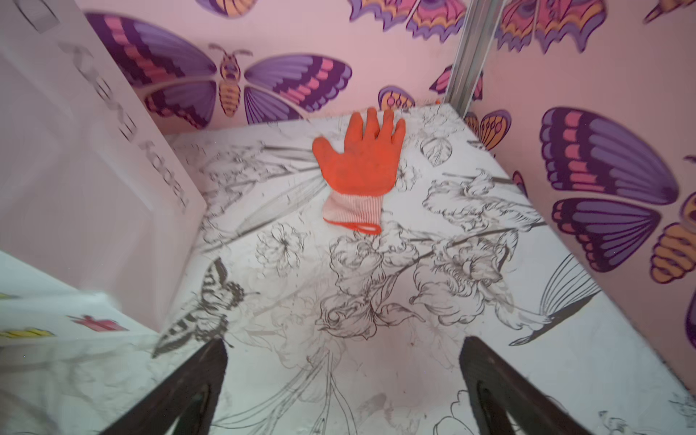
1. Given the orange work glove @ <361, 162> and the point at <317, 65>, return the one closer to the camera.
The orange work glove @ <361, 162>
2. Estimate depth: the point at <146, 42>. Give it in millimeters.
351 mm
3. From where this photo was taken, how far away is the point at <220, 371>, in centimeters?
9.3 cm
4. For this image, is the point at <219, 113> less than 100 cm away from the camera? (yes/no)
Yes
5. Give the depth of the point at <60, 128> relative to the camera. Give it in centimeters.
13.8 cm
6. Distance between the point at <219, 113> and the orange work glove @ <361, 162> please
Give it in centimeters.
28.2 cm
